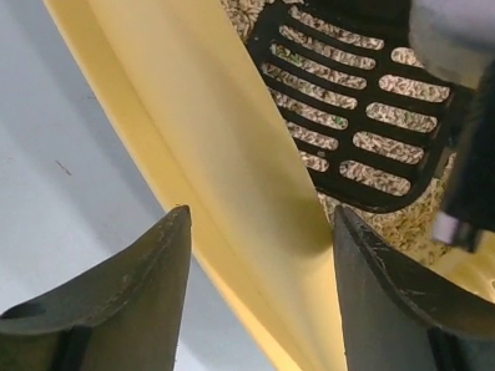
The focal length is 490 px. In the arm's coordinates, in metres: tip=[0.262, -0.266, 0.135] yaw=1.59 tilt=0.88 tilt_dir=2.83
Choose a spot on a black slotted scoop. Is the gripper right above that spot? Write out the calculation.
Black slotted scoop: pixel (374, 125)
Where the gripper would land: (249, 198)
Offset right in the image ≈ 0.074 m
Offset up in the image ≈ 0.021 m
Image right, in the arm's axes = (cos(yaw), sin(yaw)) = (cos(1.59), sin(1.59)) = (-0.019, 1.000)
Image up, in the arm's axes = (-sin(yaw), cos(yaw)) = (-1.000, -0.019)
Move = offset right · image right + offset up · image up = 0.074 · (-0.019, 1.000) + 0.021 · (-1.000, -0.019) = (-0.022, 0.074) m
Target = tip + move = (0.262, -0.266) + (-0.022, 0.074) = (0.240, -0.192) m
Length of the move = √((-0.022)² + 0.074²) = 0.077 m
Lined up (within 0.02 m)? 0.077 ≥ 0.02, so no
